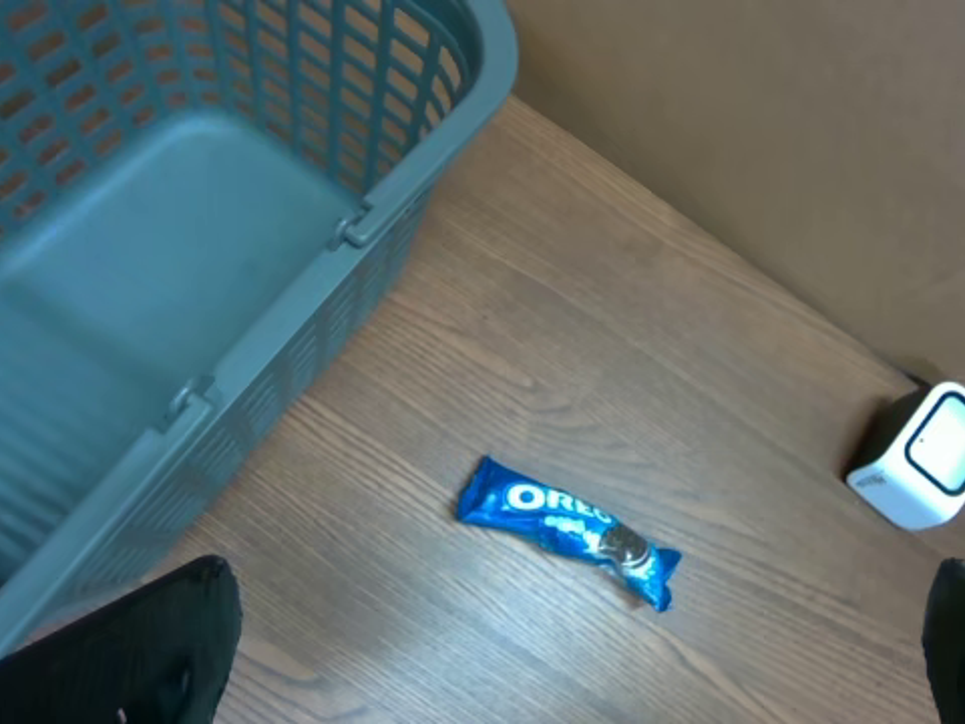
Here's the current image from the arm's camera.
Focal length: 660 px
Laterally, the blue packet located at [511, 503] lies away from the gripper tips by 0.050 m to the left.
Counting only the direction the gripper points, the blue packet is ahead of the jaw tips by 0.344 m.
